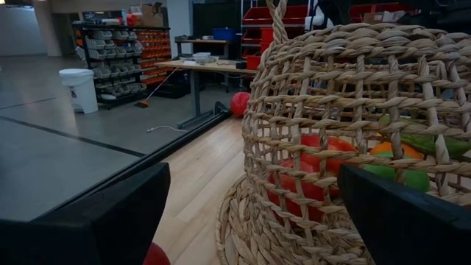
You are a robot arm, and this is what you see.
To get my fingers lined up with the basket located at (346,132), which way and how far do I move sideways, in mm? 75 mm right to line up with the basket located at (346,132).
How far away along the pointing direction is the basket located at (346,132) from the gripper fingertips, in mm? About 78 mm along the axis.
